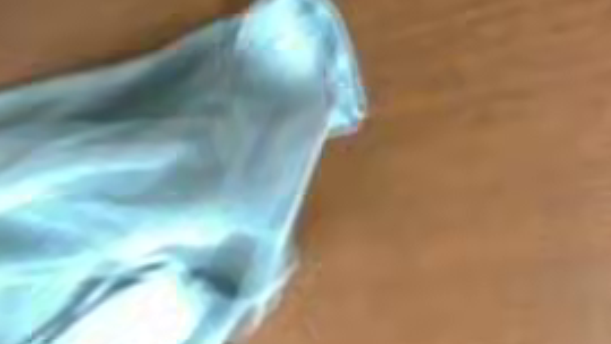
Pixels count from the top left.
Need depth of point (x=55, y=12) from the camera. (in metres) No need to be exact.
0.22 metres

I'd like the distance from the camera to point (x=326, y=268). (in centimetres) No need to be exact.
21 centimetres

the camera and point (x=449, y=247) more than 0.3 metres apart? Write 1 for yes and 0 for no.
0

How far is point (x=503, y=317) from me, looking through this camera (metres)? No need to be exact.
0.20 metres

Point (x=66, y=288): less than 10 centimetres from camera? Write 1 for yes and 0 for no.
0

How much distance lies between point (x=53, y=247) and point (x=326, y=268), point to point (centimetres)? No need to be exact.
9 centimetres

